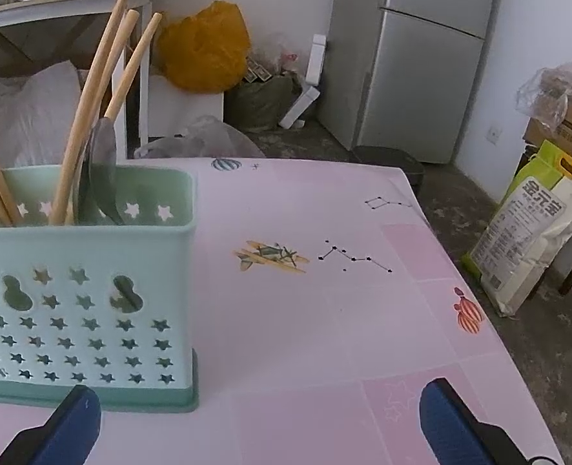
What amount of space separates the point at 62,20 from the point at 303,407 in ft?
6.505

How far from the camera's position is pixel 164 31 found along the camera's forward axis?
61.21 inches

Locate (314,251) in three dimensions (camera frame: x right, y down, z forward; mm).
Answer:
(29, 19, 405)

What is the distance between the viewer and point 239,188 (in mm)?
490

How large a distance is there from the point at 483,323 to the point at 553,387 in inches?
34.61

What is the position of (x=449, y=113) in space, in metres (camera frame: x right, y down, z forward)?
(0.840, -0.627, 1.866)

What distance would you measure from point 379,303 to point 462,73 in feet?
5.979

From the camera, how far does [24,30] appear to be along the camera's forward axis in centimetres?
144.6

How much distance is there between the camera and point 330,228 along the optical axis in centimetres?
44.6

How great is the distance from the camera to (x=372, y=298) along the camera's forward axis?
1.178 ft

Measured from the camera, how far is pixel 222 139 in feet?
4.424

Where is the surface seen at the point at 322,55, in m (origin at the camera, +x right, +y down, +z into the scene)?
(0.207, -0.957, 1.993)

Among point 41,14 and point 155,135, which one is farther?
point 155,135

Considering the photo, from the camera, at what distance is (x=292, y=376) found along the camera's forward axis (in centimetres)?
27.4

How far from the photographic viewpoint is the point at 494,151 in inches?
71.39

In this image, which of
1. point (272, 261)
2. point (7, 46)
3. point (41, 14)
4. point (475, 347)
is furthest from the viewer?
point (7, 46)

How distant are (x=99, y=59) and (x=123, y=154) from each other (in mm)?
864

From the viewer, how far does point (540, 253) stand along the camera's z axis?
1004mm

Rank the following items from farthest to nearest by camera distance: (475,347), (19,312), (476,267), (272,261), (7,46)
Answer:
(7,46)
(476,267)
(272,261)
(475,347)
(19,312)

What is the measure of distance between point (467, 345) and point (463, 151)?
6.503 ft

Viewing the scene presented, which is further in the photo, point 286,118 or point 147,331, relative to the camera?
point 286,118

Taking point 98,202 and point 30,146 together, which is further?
point 30,146

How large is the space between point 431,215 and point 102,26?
1.682 m
